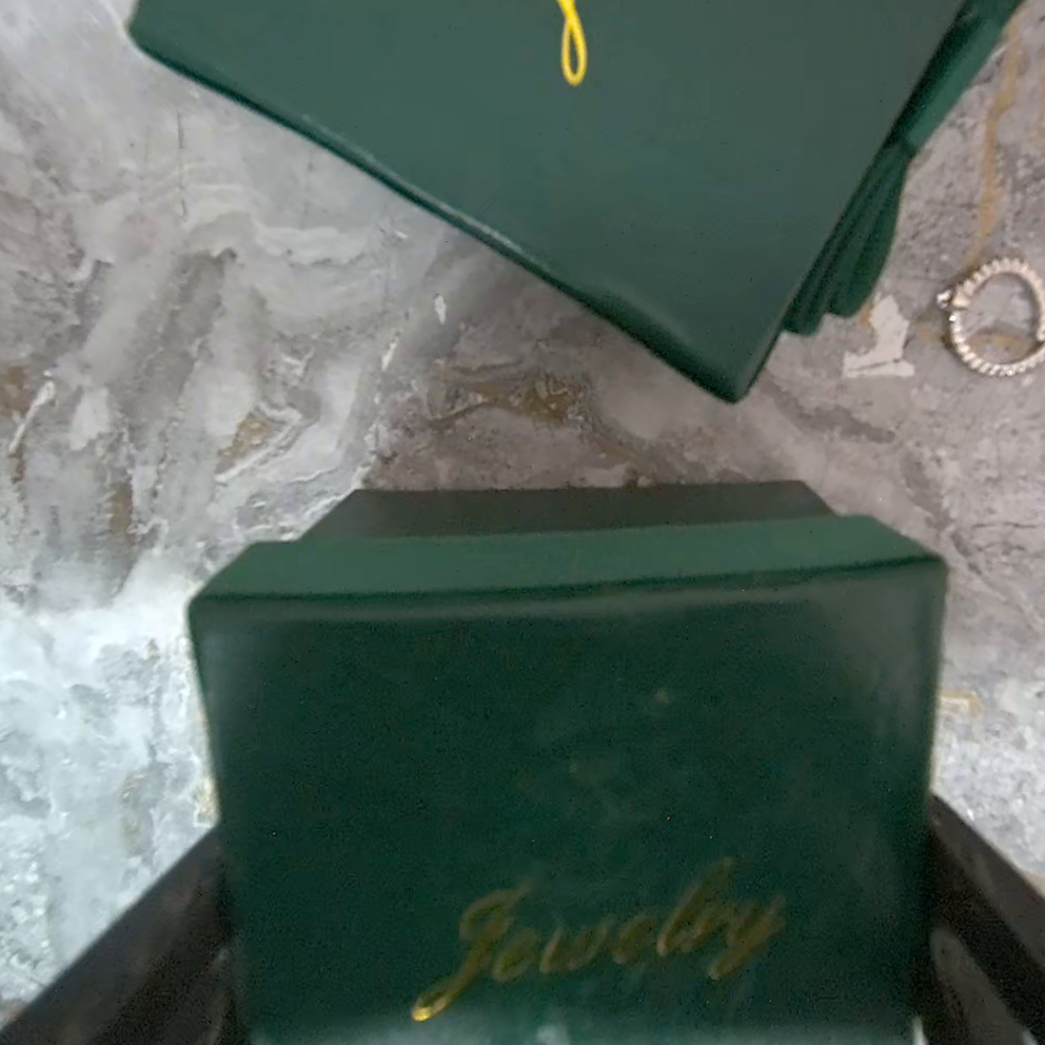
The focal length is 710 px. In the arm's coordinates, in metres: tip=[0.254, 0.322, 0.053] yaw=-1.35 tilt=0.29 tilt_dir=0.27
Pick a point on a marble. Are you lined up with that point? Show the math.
Marble: pixel (35, 330)
Going straight down, the gripper lands at: (603, 678)
Offset right in the image ≈ -0.100 m
Offset up in the image ≈ 0.061 m
Image right, in the arm's axes = (cos(yaw), sin(yaw)) = (cos(-1.35), sin(-1.35)) = (0.219, -0.976)
Image up, in the arm's axes = (-sin(yaw), cos(yaw)) = (0.976, 0.219)
Move = offset right × image right + offset up × image up = -0.100 × (0.219, -0.976) + 0.061 × (0.976, 0.219) = (0.038, 0.111) m
New position = tip + move = (0.254, 0.322) + (0.038, 0.111) = (0.292, 0.433) m
Distance to move = √(0.038² + 0.111²) = 0.117 m
Lined up (within 0.02 m)? 0.117 ≥ 0.02, so no
